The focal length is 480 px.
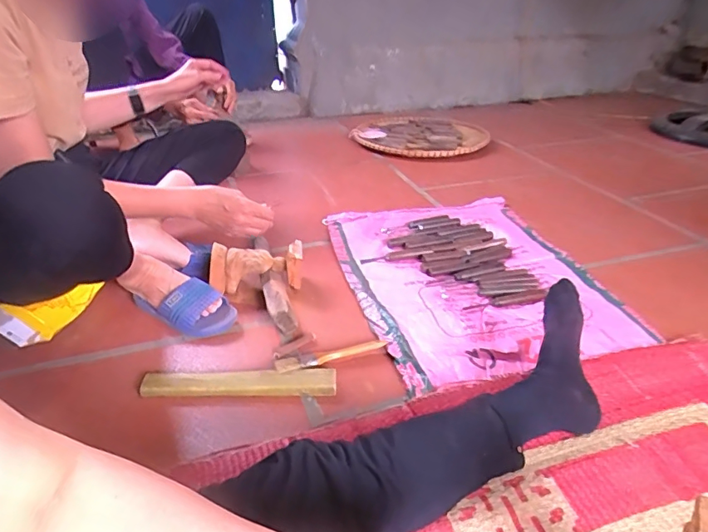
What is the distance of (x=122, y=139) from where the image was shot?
135.5 cm

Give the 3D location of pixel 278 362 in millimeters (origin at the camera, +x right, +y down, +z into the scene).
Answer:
(-117, 151, 749)

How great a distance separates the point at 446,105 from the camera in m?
2.001

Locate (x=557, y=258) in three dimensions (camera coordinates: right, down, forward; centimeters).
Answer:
(42.5, -1.5, 100.2)

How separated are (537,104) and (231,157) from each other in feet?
5.087

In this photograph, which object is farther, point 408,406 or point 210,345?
point 210,345

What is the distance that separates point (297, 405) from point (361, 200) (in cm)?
71.5

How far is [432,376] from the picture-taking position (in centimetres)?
72.8

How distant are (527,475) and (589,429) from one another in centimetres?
12.0

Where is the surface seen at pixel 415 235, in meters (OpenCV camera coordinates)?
(0.143, -0.070, 1.108)

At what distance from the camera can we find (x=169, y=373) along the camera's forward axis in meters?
0.724

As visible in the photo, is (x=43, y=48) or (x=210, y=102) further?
(x=210, y=102)

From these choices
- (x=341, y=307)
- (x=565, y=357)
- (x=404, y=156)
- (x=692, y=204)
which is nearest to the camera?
(x=565, y=357)

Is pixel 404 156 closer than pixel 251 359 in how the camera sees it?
No

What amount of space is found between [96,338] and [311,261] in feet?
1.407

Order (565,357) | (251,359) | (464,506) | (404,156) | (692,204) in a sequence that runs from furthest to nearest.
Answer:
(404,156), (692,204), (251,359), (565,357), (464,506)

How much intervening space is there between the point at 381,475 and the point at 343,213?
768 mm

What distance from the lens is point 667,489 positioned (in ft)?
1.865

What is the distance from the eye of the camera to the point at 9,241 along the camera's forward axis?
56.5 cm

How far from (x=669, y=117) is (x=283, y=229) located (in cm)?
155.4

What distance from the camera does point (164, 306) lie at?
82.4 centimetres

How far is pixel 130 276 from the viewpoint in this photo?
840mm

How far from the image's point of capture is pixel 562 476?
57.7 cm
